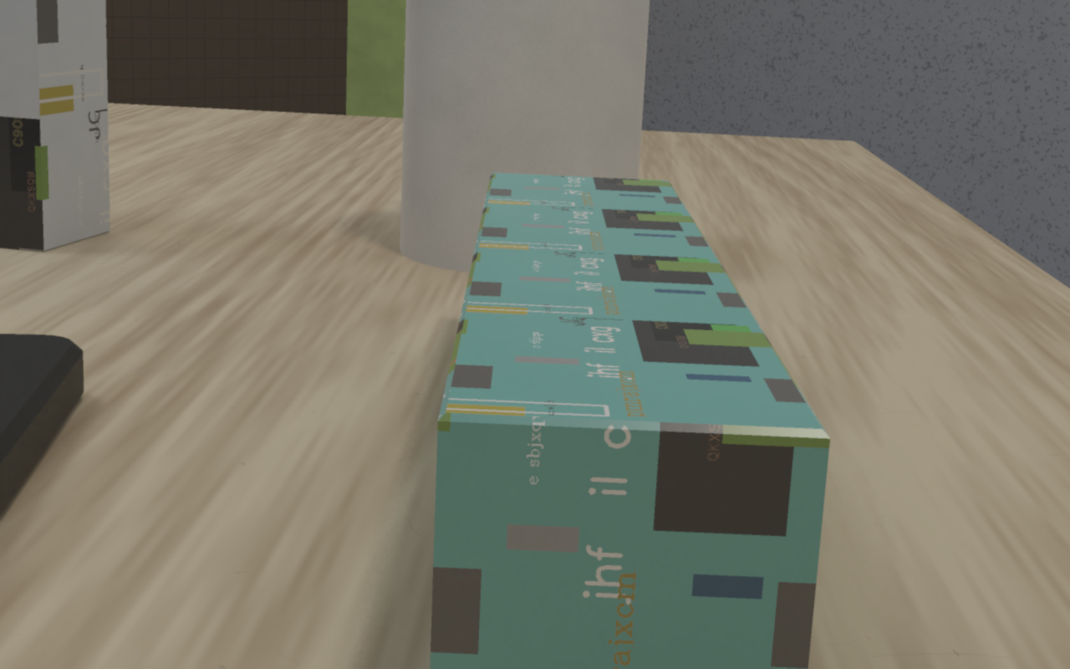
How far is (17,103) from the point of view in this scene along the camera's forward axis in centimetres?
44.1

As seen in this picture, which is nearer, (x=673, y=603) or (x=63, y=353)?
(x=673, y=603)

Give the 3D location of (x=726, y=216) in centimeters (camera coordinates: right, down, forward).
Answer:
(7.4, -4.5, 58.1)

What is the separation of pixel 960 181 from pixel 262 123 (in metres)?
3.271

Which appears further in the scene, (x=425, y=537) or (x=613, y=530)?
(x=425, y=537)

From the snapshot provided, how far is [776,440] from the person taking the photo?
0.168 metres

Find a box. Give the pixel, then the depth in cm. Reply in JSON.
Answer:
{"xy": [618, 448], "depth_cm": 16.8}

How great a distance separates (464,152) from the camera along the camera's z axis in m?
0.444

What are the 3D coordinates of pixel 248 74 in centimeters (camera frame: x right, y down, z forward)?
(-76.5, -69.6, 403.7)

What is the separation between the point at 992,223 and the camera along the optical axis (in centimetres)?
378.9

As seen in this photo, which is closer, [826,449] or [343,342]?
[826,449]

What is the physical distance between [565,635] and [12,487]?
4.49 inches

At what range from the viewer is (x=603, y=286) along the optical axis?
0.785 ft

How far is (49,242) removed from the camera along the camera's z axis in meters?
0.453

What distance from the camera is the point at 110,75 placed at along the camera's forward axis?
377.7 centimetres

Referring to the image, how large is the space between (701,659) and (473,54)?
0.952 ft

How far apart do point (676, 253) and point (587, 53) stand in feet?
0.594

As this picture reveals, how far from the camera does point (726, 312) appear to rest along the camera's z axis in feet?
0.739
